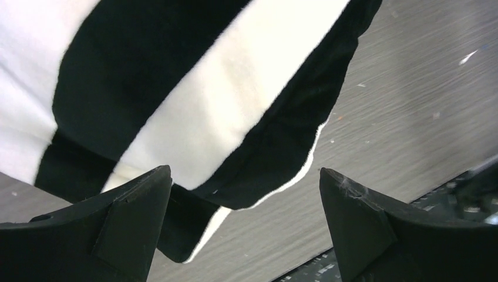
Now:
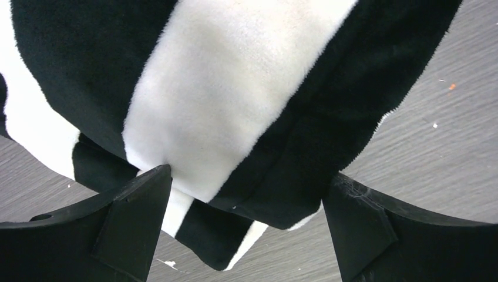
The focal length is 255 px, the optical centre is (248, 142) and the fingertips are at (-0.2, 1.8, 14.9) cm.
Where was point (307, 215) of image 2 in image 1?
[268, 192]
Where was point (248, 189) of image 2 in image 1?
[235, 172]
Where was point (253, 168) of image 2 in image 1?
[240, 156]
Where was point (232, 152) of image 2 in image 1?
[222, 146]
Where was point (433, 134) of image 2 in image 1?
[331, 146]
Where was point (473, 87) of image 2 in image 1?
[350, 119]
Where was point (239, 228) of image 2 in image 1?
[202, 219]
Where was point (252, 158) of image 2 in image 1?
[240, 148]
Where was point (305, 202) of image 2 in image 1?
[273, 177]
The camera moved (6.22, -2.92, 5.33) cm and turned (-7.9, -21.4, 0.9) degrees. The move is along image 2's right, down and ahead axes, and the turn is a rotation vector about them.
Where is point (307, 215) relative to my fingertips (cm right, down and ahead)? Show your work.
Same point in image 1: (268, 192)
Lens distortion: small
Without the rotation = (268, 192) rotated by (7.9, 21.4, -0.9) degrees = (371, 158)
Shift in x = 371 - 307 = 64 px
Pixels from centre = 371 - 248 = 123 px
Depth = (focal length × move right - pixels from centre × move ahead) / shift = (255 × 6.22 - 123 × 5.33) / 64 = (1586.1 - 655.59) / 64 = 930.51 / 64 = 14.5 cm
Right of the camera = (x - centre x) × depth / focal length = (307 - 248) × 14.5 / 255 = 3.4 cm
Down from the camera = (y - centre y) × depth / focal length = (215 - 142) × 14.5 / 255 = 4.2 cm
Offset = (right, down, depth) - fingertips = (3.4, 4.2, 14.5) - (-0.2, 1.8, 14.9) = (3.6, 2.4, -0.4) cm
Would closing now pinch that exact spot? maybe
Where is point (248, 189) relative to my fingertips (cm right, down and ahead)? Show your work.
Same point in image 1: (235, 172)
Lens distortion: small
Without the rotation = (235, 172) rotated by (7.9, 21.4, -0.9) degrees = (333, 136)
Shift in x = 333 - 248 = 85 px
Pixels from centre = 333 - 248 = 85 px
Depth = (focal length × move right - pixels from centre × move ahead) / shift = (255 × 6.22 - 85 × 5.33) / 85 = (1586.1 - 453.05) / 85 = 1133.05 / 85 = 13.3 cm
Right of the camera = (x - centre x) × depth / focal length = (248 - 248) × 13.3 / 255 = 0.0 cm
Down from the camera = (y - centre y) × depth / focal length = (189 - 142) × 13.3 / 255 = 2.5 cm
Offset = (right, down, depth) - fingertips = (0.0, 2.5, 13.3) - (-0.2, 1.8, 14.9) = (0.2, 0.7, -1.6) cm
Would closing now pinch that exact spot? yes
